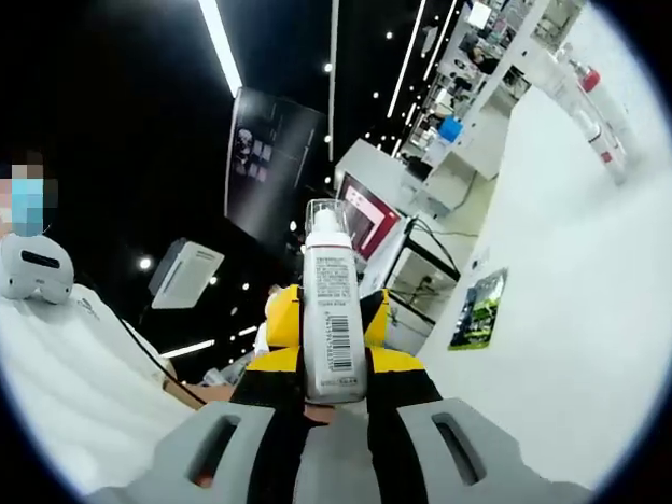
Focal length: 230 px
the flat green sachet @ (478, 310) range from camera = 34.5 cm
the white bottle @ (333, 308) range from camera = 10.9 cm
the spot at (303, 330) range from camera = 10.9 cm
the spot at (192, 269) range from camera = 239.5 cm
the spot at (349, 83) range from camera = 314.6 cm
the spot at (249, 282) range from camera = 432.7 cm
